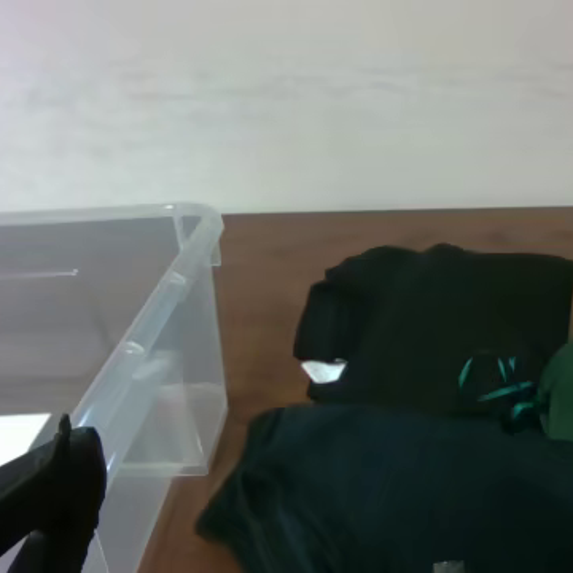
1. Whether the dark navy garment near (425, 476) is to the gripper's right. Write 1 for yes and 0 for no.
1
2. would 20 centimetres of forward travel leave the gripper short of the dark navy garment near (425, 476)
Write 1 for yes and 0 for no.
0
